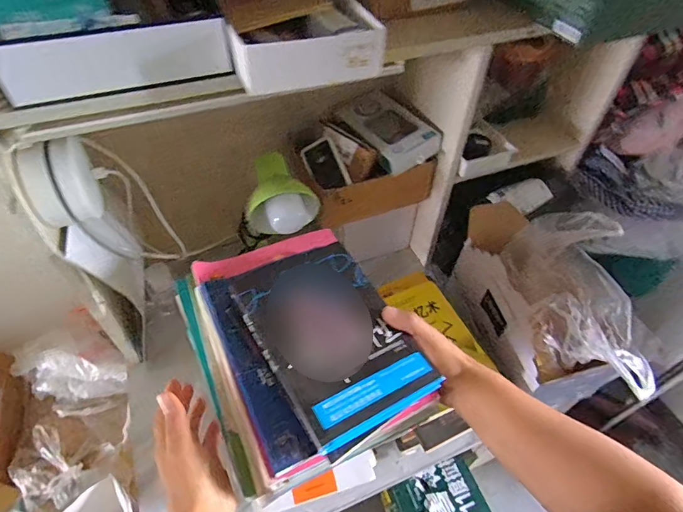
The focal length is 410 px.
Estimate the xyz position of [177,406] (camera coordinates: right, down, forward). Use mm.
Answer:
(-144, 133, 364)

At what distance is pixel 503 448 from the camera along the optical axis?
1.273 ft

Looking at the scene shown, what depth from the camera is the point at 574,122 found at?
2.499 feet

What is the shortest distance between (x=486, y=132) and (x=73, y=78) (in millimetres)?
606

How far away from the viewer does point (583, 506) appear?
0.35 m

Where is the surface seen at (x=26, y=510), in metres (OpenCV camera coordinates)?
(-0.525, 0.424, 0.688)

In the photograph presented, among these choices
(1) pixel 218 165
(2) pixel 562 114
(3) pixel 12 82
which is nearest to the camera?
(3) pixel 12 82

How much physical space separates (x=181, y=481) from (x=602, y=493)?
1.137 ft

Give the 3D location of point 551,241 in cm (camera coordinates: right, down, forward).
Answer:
(32.3, -2.2, 63.5)

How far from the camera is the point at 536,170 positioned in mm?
824

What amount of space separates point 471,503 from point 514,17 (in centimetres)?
99.2

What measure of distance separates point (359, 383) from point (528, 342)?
0.36 meters

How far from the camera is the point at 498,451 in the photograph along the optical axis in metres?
0.39

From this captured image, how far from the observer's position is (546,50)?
69.0 cm

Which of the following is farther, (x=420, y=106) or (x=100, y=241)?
(x=420, y=106)

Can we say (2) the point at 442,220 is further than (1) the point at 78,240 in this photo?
Yes

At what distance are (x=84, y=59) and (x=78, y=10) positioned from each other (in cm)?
4.4

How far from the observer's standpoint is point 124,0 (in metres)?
0.51

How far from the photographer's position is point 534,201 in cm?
79.5

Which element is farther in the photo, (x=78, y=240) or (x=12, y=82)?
(x=78, y=240)

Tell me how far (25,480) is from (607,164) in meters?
1.17

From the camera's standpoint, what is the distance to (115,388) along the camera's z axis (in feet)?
2.59

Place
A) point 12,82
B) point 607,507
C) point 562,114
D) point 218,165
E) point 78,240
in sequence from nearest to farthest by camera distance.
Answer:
point 607,507
point 12,82
point 78,240
point 218,165
point 562,114
